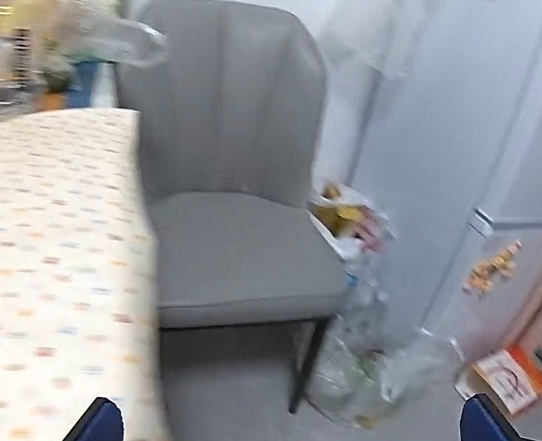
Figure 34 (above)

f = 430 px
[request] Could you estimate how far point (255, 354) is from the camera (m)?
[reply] 1.159
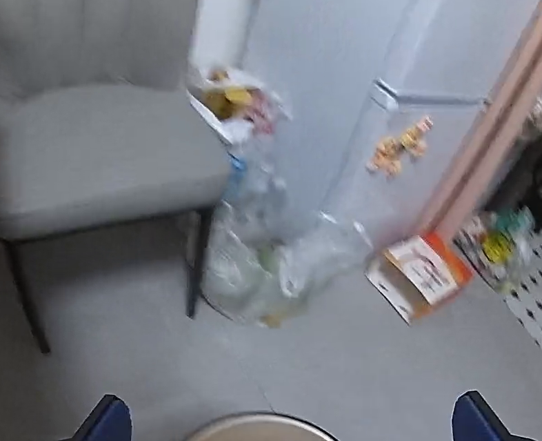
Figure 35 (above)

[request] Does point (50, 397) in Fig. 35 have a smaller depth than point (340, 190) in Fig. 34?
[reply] Yes.
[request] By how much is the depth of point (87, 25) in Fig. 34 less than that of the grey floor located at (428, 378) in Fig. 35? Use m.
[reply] 0.493
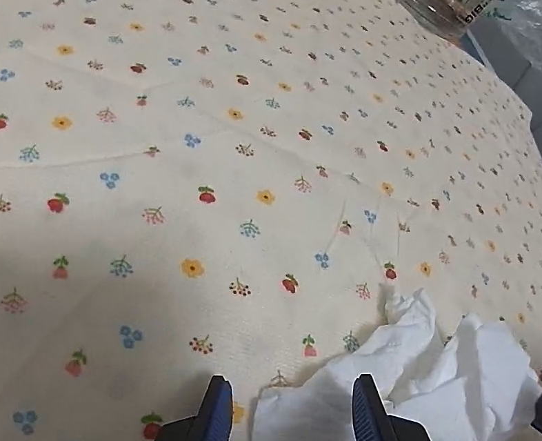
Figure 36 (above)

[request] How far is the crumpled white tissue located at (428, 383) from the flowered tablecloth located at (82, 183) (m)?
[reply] 0.141
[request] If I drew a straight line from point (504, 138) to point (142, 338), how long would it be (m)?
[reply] 0.398
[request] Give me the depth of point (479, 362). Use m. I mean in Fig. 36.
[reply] 0.133
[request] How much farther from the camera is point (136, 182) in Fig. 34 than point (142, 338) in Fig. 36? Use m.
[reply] 0.315
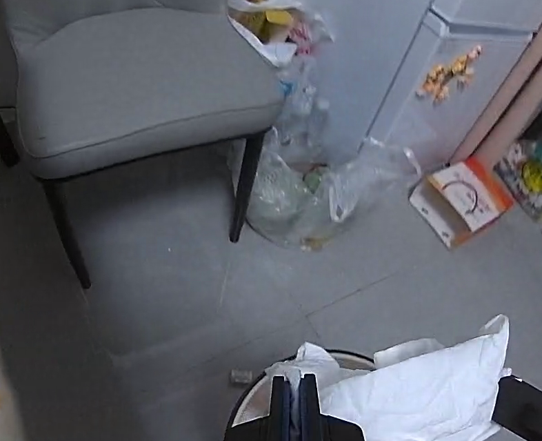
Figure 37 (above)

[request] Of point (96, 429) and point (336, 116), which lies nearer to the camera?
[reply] point (96, 429)
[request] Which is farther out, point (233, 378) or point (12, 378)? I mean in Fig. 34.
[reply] point (233, 378)
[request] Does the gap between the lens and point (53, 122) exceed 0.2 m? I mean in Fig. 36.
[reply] No.
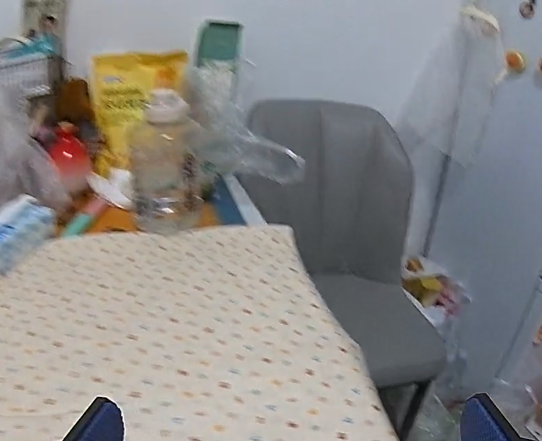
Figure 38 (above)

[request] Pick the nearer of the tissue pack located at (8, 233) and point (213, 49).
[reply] tissue pack located at (8, 233)
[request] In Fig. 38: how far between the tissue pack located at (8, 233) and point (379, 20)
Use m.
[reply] 1.051
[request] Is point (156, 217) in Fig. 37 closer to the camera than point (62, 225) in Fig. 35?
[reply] No.
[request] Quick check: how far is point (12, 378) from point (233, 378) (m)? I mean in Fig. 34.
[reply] 0.942
